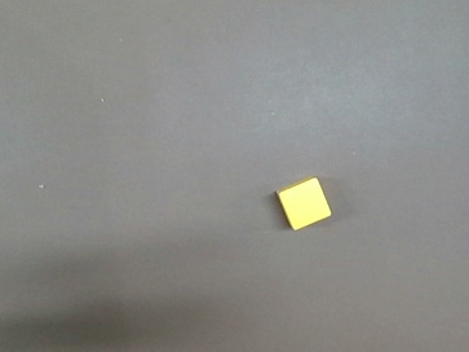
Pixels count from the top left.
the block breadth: 6 cm
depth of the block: 62 cm
